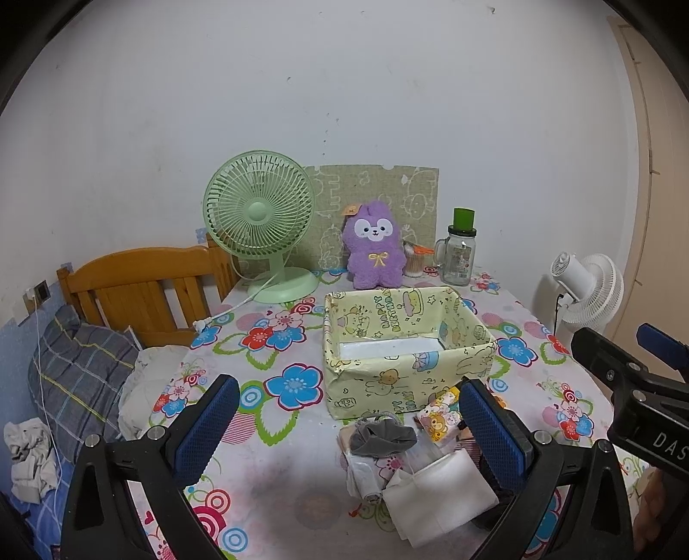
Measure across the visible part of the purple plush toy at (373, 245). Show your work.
Physical span ≈ 12.9 cm
Endpoints: (348, 250), (401, 241)
Span in pixels = √((401 - 348)² + (250 - 241)²) = 54 px
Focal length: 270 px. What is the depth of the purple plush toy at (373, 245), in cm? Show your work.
Depth = focal length × physical span / span in pixels = 270 × 12.9 / 54 = 64.5 cm
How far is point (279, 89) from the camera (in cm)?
50.0
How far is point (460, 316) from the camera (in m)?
0.349
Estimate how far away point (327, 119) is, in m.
0.551
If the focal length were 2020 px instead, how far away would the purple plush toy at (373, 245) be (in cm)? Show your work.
Depth = focal length × physical span / span in pixels = 2020 × 12.9 / 54 = 482.6 cm
